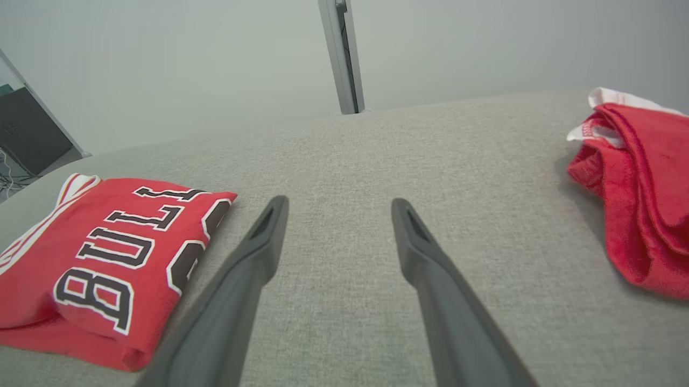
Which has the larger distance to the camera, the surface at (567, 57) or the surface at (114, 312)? surface at (567, 57)
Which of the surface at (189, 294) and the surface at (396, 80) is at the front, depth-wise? surface at (189, 294)
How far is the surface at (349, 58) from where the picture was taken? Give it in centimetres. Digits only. 63.5
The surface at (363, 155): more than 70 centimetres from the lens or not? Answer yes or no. No.
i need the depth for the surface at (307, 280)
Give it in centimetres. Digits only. 17.7
